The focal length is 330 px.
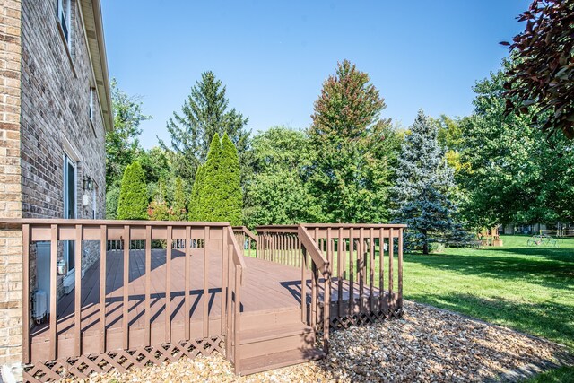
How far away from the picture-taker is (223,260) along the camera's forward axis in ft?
11.7

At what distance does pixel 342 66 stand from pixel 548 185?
14.1 metres

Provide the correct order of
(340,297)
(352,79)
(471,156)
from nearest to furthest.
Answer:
(340,297) < (471,156) < (352,79)

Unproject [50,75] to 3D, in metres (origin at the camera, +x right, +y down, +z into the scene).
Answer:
(-2.71, -1.33, 3.81)

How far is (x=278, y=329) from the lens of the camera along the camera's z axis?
364cm

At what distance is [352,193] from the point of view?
16.2 m

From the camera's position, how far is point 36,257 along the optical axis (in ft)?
9.98

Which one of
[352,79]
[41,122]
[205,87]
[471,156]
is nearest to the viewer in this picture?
[41,122]

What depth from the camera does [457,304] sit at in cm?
598

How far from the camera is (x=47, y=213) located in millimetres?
3559

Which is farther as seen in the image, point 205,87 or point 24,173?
point 205,87

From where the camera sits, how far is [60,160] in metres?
4.32

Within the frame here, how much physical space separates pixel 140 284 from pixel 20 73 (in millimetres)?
3261

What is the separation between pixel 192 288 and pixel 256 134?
25.3 metres

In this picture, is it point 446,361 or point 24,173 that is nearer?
point 24,173

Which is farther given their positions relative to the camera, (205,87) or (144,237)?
(205,87)

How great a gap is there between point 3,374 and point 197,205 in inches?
586

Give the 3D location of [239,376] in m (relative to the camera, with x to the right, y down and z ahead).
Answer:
(-0.44, 1.74, 3.12)

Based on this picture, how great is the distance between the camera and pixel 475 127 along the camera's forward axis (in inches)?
555

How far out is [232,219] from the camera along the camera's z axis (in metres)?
16.1

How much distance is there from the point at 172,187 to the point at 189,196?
227 cm

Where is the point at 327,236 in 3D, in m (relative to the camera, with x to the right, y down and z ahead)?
(0.56, 0.61, 4.54)

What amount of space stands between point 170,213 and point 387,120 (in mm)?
15498
